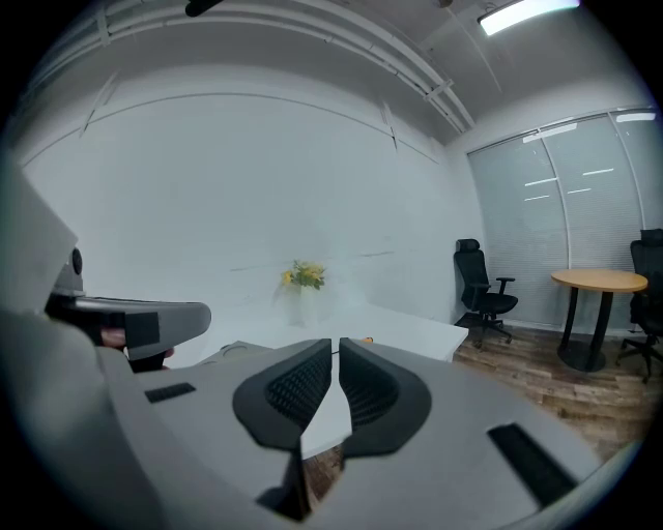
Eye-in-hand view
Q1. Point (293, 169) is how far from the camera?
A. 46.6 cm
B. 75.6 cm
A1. B

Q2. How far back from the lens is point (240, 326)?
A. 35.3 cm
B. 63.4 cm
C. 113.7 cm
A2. B

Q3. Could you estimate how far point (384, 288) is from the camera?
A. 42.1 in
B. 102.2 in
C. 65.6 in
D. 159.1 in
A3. A

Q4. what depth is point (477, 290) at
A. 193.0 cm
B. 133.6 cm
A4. B

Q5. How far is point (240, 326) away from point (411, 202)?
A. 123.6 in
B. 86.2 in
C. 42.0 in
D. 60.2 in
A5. D

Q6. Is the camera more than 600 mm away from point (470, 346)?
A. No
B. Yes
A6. B

